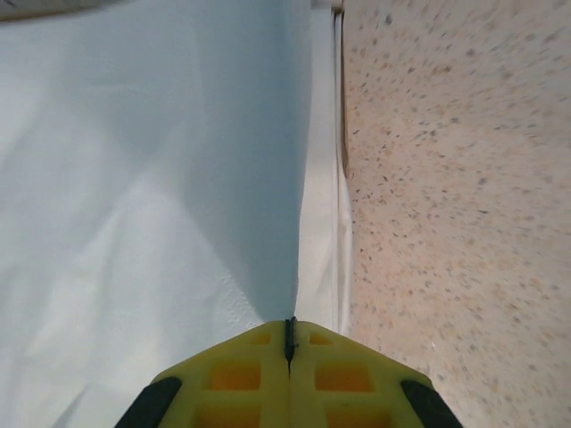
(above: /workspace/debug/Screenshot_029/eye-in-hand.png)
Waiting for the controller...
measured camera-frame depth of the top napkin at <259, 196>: 0.175 m
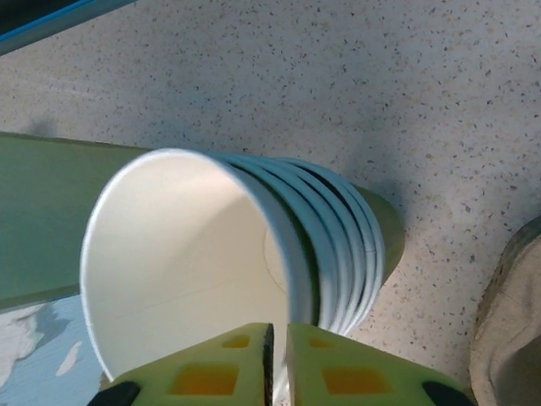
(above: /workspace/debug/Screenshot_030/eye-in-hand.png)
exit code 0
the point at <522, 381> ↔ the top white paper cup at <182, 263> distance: 0.155 m
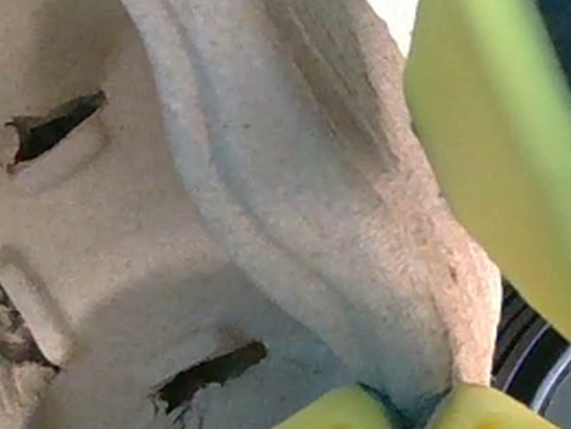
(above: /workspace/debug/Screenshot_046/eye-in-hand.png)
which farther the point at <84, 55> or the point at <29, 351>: The point at <29, 351>
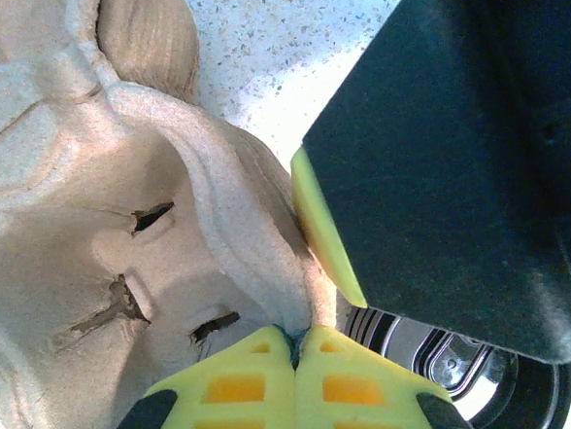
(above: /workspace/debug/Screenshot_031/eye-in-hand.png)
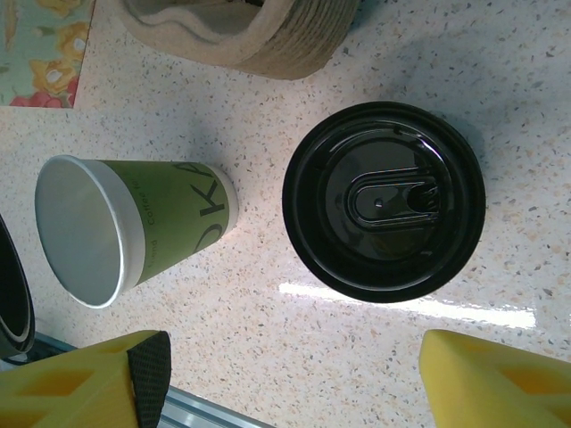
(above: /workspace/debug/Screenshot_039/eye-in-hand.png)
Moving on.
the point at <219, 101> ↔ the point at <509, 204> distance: 0.200 m
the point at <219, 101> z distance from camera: 0.260 m
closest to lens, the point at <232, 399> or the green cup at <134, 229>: The green cup at <134, 229>
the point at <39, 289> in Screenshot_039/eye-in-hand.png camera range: 0.504 m
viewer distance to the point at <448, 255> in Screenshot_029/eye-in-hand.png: 0.191 m
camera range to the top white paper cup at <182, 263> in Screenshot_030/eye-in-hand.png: 0.165 m
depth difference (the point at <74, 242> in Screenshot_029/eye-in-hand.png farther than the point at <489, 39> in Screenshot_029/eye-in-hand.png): 0.031 m
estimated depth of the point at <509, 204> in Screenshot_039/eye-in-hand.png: 0.177 m
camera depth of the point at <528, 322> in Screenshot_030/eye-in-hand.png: 0.147 m
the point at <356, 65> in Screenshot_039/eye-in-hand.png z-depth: 0.202 m
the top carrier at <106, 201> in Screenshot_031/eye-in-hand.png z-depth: 0.119 m
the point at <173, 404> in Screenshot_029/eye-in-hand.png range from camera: 0.054 m
